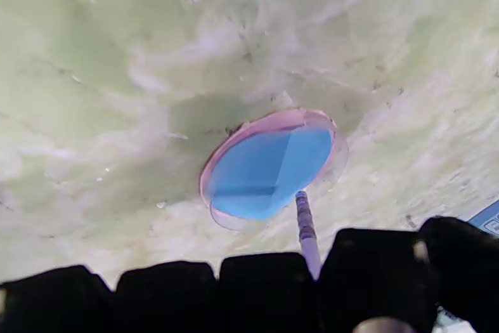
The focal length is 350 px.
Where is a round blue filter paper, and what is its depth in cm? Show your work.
Position in the image: (269, 166)
Endpoints: (215, 208), (322, 128)
Size in the image = sqrt((322 - 215)**2 + (208 - 128)**2) = 134 px
Physical size ~ 7.9 cm
Distance from the camera = focal length * physical size / size in the image = 350 * 7.9 / 134 = 20.6 cm
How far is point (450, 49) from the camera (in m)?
0.19
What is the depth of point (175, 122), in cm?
14.7
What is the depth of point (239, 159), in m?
0.18
